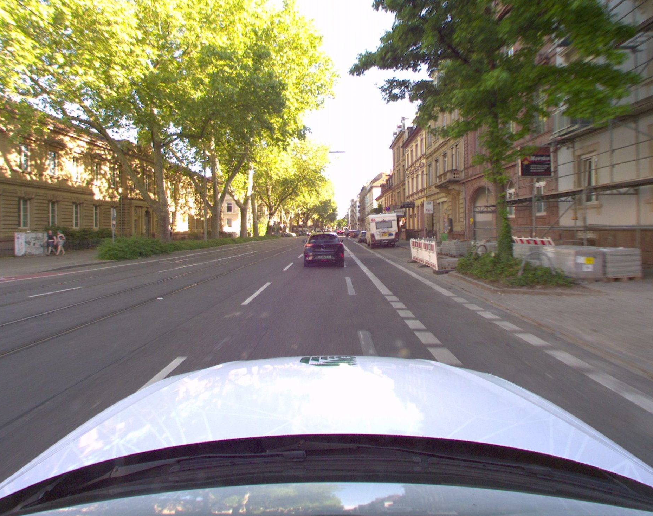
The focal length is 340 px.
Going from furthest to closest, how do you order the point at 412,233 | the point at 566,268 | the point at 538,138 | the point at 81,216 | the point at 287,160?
the point at 287,160 > the point at 412,233 > the point at 81,216 > the point at 538,138 > the point at 566,268

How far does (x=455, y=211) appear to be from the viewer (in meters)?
26.4

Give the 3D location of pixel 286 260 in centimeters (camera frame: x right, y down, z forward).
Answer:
(-202, 10, 1724)

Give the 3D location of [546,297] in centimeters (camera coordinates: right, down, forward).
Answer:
(459, 80, 726)

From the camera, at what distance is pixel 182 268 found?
47.4 feet

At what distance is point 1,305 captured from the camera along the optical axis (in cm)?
758

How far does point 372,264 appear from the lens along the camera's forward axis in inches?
603

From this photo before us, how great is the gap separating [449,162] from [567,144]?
13.8 m

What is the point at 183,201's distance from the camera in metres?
50.7

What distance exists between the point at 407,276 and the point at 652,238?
7.02 m

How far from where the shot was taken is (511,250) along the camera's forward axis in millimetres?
11839

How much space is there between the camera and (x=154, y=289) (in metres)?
9.22

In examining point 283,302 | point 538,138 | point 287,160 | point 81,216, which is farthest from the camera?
point 287,160

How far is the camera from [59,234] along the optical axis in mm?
22511

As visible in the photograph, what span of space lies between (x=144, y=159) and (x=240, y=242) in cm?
1470

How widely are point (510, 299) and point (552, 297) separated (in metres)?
0.85

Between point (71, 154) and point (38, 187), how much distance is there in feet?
15.3

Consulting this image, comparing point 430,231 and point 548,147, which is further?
point 430,231

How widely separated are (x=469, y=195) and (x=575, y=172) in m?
10.4

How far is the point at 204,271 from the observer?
13139 millimetres

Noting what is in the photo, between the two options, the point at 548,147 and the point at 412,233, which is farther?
the point at 412,233

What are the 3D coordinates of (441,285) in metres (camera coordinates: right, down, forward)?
(3.16, 0.73, 9.52)

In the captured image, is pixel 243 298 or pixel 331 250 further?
pixel 331 250
